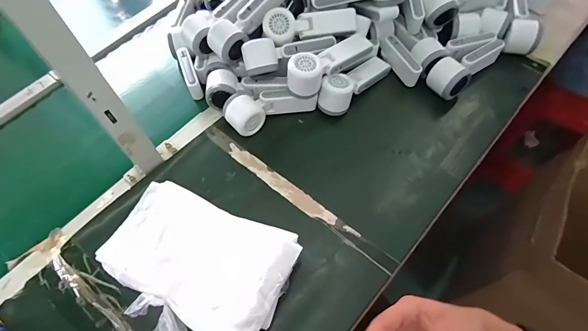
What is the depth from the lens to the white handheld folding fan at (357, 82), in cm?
60.4
